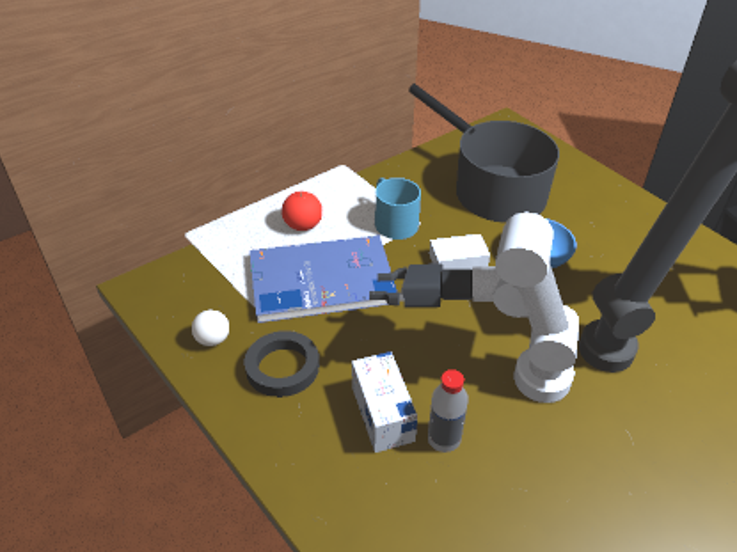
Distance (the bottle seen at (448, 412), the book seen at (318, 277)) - 399mm.
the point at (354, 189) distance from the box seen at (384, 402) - 586mm.
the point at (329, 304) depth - 1180mm.
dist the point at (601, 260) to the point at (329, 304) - 529mm.
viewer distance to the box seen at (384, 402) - 979mm.
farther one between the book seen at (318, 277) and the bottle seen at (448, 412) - The book.
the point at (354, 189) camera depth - 1440mm.
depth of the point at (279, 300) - 1186mm.
